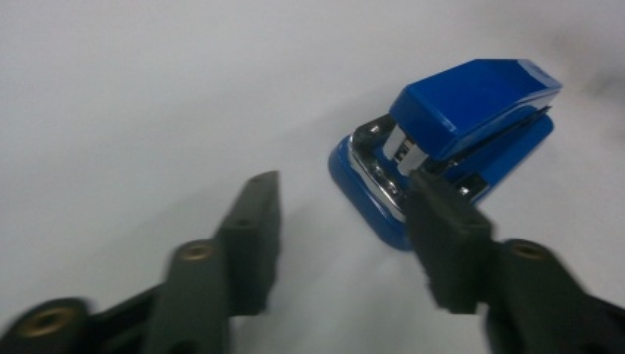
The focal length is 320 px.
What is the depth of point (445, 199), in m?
0.081
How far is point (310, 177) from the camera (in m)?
0.140
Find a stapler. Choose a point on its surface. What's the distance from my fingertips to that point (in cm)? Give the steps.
Where the fingertips would meet: pixel (339, 198), depth ≈ 11.4 cm
Stapler: pixel (465, 123), depth ≈ 9.9 cm
Ahead = object depth − fingertip depth = 9.9 − 11.4 = -1.5 cm
Right of the fingertips ≈ 3.8 cm
Down from the fingertips ≈ -2.4 cm
Distance = √(ahead² + right² + down²) = √((-1.5)² + 3.8² + (-2.4)²) = 4.7 cm
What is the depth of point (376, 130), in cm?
13.8
